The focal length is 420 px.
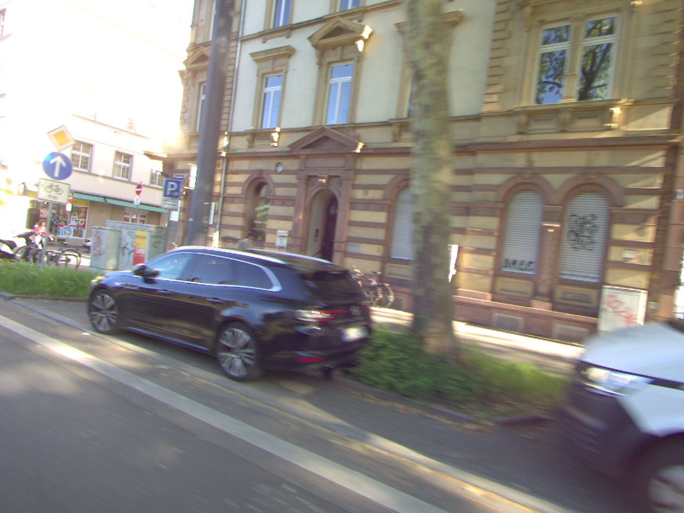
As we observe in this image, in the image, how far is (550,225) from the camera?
10.4 metres

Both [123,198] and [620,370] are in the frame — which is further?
[123,198]

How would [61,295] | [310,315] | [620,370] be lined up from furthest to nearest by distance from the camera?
[61,295] → [310,315] → [620,370]

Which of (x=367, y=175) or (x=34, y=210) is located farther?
(x=34, y=210)

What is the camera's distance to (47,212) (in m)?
27.9

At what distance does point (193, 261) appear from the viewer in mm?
5669

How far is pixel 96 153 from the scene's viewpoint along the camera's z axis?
1170 inches

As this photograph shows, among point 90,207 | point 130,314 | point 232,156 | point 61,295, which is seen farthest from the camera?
point 90,207

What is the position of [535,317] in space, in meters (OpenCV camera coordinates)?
(4.88, 1.48, 10.41)

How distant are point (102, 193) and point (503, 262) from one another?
94.0 feet

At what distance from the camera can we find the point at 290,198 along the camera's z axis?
50.3ft

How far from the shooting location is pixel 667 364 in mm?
2681

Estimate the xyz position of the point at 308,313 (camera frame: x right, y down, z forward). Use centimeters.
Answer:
(-37, 61, 466)

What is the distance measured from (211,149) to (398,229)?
20.5ft

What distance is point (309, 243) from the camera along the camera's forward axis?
15467mm

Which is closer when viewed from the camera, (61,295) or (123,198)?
(61,295)

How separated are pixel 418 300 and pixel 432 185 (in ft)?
4.52

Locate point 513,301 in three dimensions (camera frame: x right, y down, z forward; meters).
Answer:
(4.51, 1.13, 10.89)

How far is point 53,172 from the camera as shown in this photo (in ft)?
30.4

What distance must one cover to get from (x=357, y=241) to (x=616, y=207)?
718 cm

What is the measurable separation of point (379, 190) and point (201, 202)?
234 inches

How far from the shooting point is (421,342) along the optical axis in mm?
5092

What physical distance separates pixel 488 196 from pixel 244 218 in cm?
962
